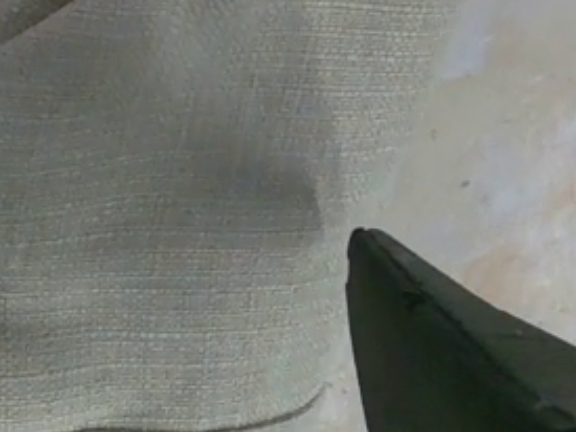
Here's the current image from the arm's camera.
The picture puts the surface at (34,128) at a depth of 14 cm.
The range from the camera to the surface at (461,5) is 17 cm.
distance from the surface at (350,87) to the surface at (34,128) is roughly 6 cm
